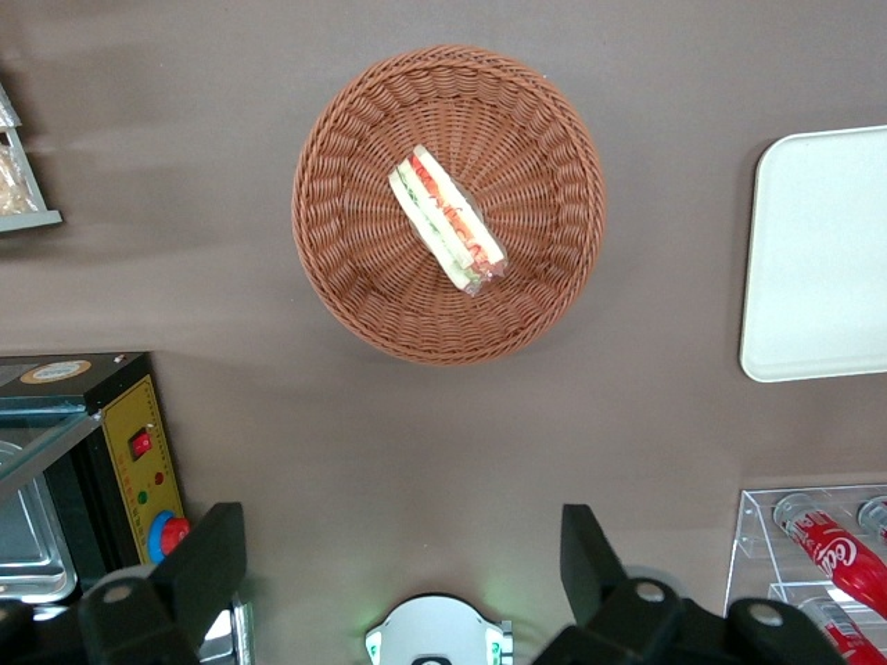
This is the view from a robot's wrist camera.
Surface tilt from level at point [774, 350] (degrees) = 1
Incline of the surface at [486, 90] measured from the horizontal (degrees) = 65
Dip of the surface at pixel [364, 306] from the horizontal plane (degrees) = 58
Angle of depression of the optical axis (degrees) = 72
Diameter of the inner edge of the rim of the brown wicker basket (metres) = 0.27
